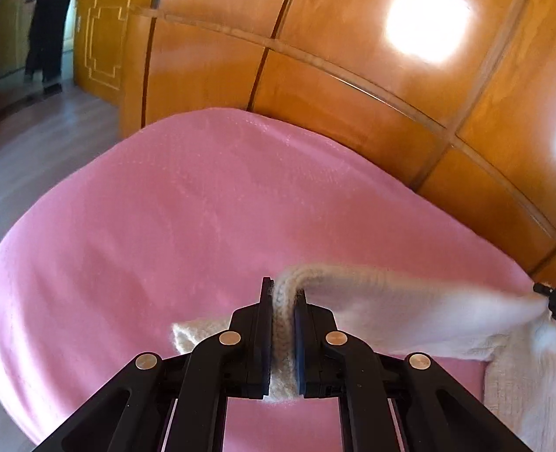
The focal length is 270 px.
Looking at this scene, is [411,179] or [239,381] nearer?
[239,381]

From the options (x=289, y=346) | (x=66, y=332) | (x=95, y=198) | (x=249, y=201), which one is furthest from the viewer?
(x=249, y=201)

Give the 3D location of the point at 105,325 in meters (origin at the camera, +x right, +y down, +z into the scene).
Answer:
(-0.128, 0.075, 0.160)

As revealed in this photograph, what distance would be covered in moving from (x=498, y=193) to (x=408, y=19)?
1.194 feet

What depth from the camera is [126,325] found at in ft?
0.549

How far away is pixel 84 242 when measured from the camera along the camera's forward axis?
188mm

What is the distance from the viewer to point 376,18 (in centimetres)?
32.8

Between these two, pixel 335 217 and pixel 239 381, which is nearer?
pixel 239 381

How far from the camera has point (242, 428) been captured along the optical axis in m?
0.143

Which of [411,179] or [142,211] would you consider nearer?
[142,211]

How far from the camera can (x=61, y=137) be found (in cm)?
109.1

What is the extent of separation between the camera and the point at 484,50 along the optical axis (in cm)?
26.4

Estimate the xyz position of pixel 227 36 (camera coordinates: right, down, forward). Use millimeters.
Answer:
(-110, -404, 467)

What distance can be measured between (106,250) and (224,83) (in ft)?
1.594

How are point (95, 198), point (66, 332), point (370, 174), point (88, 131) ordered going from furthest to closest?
point (88, 131) → point (370, 174) → point (95, 198) → point (66, 332)

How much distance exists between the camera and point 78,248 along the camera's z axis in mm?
182

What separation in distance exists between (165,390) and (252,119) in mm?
380

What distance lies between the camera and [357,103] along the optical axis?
1.458ft

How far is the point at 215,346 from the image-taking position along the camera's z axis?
0.244 feet

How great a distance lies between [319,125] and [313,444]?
0.507 m

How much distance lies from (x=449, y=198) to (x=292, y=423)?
19.13 inches

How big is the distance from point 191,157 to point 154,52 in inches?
21.01

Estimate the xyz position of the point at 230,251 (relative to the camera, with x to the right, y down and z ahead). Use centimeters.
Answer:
(-4.3, 2.3, 23.9)
